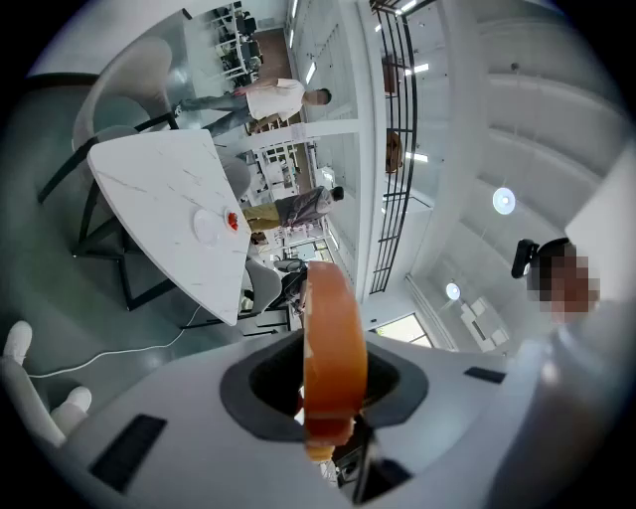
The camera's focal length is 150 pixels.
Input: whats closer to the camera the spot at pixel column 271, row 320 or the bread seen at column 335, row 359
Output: Of the spot at pixel column 271, row 320 and the bread seen at column 335, row 359, the shallower in depth is the bread seen at column 335, row 359.
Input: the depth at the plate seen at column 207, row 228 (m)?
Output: From where the picture was taken, the plate seen at column 207, row 228 is about 0.49 m away.
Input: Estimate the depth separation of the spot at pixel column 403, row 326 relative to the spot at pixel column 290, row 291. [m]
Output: The spot at pixel column 403, row 326 is farther from the camera than the spot at pixel column 290, row 291 by 2.11 m.
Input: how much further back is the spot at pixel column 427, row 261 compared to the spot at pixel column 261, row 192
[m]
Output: The camera's distance to the spot at pixel column 427, row 261 is greater than its distance to the spot at pixel column 261, row 192 by 1.64 m.
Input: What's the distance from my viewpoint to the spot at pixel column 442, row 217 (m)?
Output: Relative to the camera, the spot at pixel column 442, row 217 sits at a depth of 3.37 m.
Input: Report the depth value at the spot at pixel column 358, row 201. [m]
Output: From the viewpoint of this photo, the spot at pixel column 358, row 201 is 2.81 m away.
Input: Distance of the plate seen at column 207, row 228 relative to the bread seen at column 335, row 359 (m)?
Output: A string stretched from the bread seen at column 335, row 359 to the plate seen at column 207, row 228 would measure 0.63 m.
